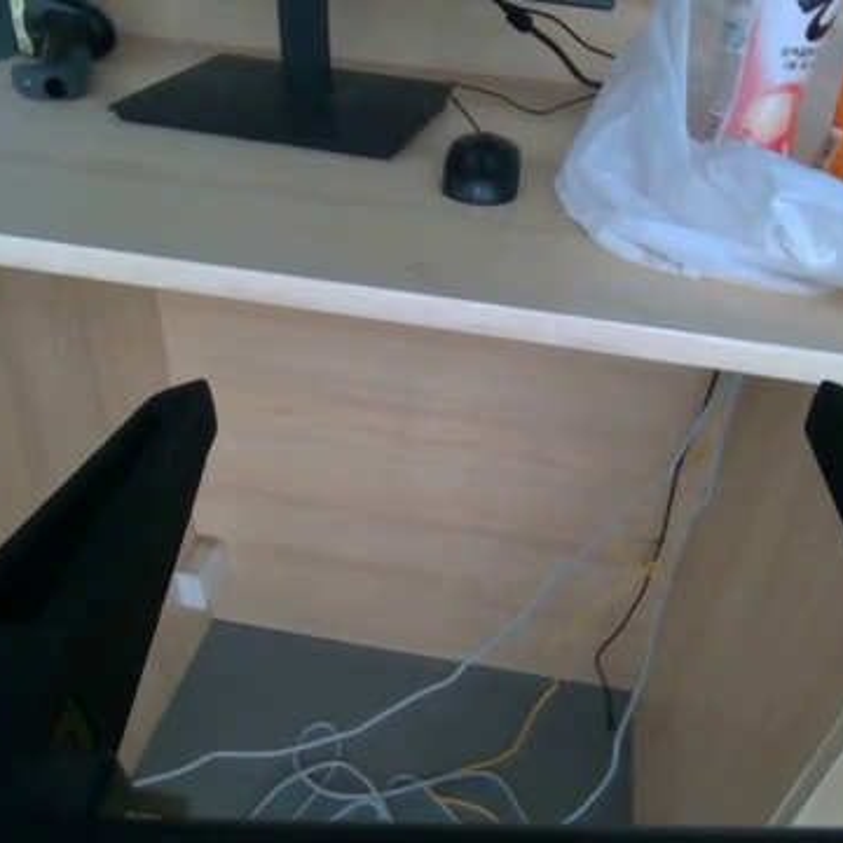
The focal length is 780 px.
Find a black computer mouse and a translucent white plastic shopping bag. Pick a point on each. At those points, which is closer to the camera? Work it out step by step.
Black computer mouse: pixel (478, 183), depth ≈ 50.9 cm
Translucent white plastic shopping bag: pixel (708, 209), depth ≈ 42.7 cm
Compare the depths: 42.7 < 50.9
Closer to the camera: translucent white plastic shopping bag
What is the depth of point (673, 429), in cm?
100.6
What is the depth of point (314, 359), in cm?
101.8
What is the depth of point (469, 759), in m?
1.226
